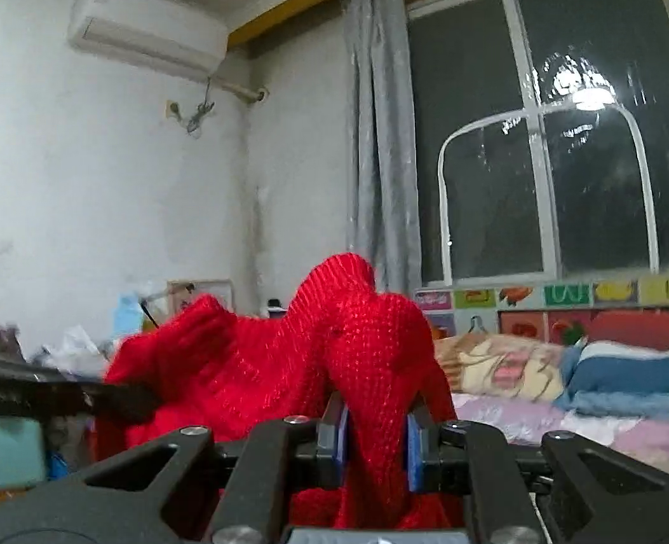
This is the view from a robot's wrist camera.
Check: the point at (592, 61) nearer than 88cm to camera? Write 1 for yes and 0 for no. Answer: 0
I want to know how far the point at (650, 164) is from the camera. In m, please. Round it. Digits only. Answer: 1.33
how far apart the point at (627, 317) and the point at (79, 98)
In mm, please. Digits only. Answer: 2306
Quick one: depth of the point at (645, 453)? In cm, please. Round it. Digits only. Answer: 85
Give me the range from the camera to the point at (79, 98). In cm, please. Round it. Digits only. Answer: 179
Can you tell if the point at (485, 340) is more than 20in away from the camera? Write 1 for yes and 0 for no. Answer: 1
